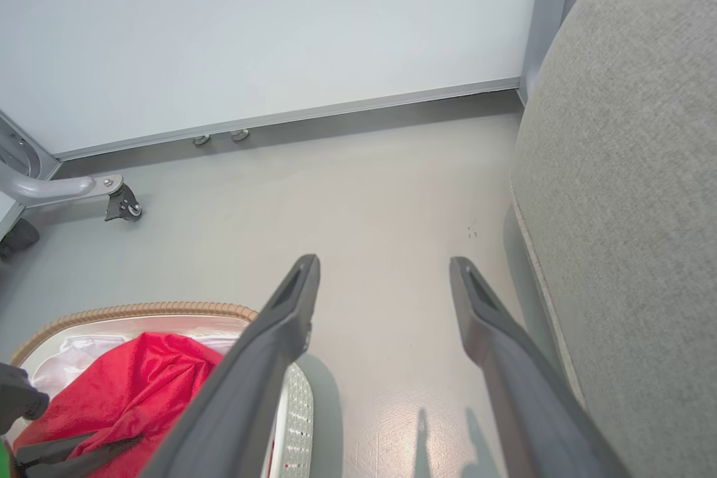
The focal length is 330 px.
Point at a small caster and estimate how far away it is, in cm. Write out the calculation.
Location: (123, 208)
Opposite edges: (123, 184), (123, 219)
Apparent size = 219 - 184 = 35 px
Actual size ≈ 6.4 cm
Depth = focal length × actual size / apparent size = 330 × 6.4 / 35 = 60.3 cm
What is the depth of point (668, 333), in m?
0.143
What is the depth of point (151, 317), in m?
0.313
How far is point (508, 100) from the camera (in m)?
0.612
